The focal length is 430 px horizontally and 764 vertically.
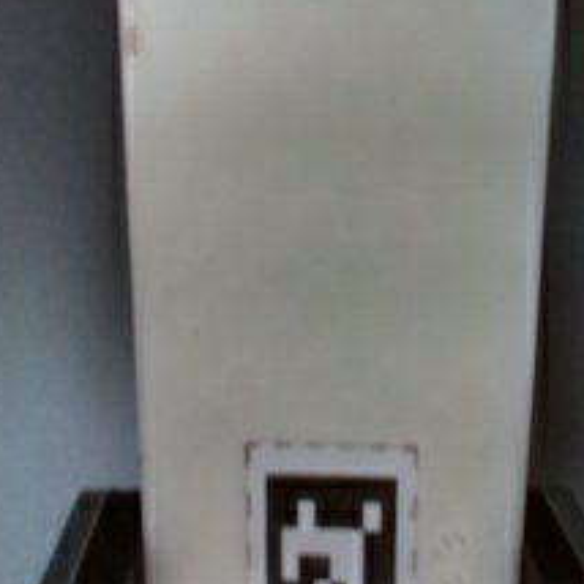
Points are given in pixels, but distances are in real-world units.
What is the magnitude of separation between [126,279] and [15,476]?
42mm

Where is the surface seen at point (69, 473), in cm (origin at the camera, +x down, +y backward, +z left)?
(2.6, -11.0, 5.6)

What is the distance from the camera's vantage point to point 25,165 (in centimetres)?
10.3

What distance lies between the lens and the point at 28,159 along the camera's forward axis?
103 mm

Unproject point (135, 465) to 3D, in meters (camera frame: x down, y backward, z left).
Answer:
(0.025, -0.109, 0.040)

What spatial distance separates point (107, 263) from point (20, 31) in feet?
0.12

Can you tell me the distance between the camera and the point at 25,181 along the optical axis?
0.339 ft

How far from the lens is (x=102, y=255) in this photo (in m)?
0.10

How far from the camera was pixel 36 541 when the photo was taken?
4.42 inches

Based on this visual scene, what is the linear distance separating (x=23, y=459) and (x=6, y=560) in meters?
0.02

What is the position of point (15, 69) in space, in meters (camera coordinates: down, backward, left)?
(-0.029, -0.101, 0.065)

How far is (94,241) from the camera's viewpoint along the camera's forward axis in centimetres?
10.4

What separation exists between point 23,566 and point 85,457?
0.03m

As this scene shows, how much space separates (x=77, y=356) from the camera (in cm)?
10.7

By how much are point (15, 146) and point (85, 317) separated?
2.8 centimetres

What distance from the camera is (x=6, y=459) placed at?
0.362 ft

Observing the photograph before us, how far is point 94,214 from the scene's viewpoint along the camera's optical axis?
0.10 meters

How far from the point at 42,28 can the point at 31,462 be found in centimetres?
6.0
